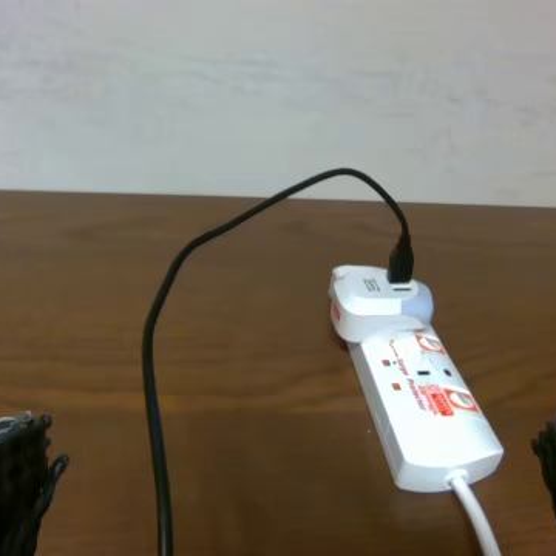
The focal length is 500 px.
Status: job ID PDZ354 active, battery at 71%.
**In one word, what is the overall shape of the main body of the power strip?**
Rectangular

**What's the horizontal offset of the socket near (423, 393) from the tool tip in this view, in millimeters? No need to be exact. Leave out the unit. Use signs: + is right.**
83

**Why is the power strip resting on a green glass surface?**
The surface isn't green glass; it is brown and looks like wood.

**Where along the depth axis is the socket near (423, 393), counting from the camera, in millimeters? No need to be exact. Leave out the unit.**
305

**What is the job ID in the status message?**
PDZ354

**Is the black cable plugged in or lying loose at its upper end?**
The black cable is plugged in at its upper end.

